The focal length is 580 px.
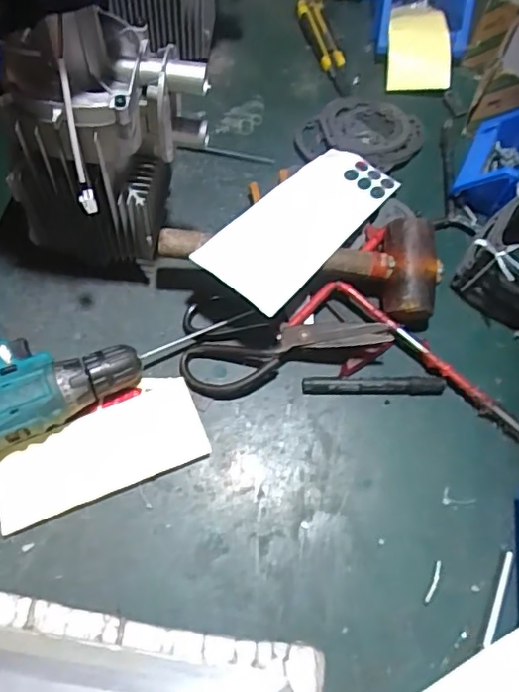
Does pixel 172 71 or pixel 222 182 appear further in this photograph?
pixel 222 182

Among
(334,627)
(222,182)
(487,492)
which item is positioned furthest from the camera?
(222,182)

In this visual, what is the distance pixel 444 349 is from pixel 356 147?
262 mm

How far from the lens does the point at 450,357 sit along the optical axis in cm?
59.4

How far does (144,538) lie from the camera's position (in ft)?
1.626

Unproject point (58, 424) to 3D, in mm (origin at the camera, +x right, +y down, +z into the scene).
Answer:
(-179, 70, 511)

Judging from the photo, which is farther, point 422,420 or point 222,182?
point 222,182

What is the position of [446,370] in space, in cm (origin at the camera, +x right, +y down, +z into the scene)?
(17.9, 2.3, 56.1)

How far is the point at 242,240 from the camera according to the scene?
0.556m

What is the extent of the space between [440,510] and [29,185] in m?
0.457

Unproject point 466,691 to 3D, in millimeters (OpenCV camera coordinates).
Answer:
(142, 238, 413)

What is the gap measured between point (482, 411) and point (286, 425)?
188mm

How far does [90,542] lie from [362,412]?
27.0 cm

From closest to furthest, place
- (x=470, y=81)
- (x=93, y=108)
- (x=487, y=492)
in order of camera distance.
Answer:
(x=93, y=108), (x=487, y=492), (x=470, y=81)

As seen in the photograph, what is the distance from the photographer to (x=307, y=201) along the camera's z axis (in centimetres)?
60.5

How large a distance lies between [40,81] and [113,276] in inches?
8.81

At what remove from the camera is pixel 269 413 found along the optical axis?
551 mm

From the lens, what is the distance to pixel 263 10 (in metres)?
0.777

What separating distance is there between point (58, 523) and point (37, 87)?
0.353 metres

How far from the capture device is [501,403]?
0.572 metres

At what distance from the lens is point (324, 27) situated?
0.757 meters

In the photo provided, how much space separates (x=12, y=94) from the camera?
0.420m

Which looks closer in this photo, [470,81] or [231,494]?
[231,494]
